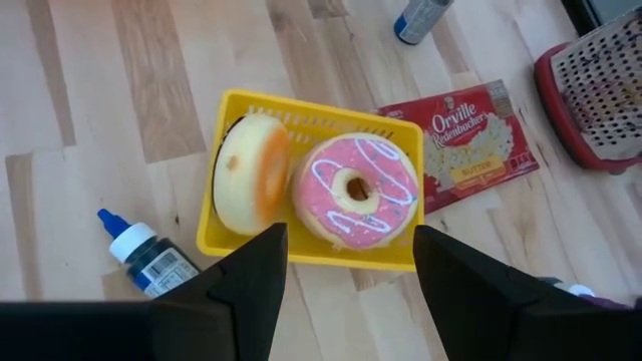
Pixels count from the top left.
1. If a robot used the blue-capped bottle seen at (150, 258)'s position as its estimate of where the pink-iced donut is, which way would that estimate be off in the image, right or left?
Left
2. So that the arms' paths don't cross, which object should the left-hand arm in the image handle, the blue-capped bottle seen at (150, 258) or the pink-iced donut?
The blue-capped bottle
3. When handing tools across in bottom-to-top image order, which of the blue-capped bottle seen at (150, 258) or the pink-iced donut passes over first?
The blue-capped bottle
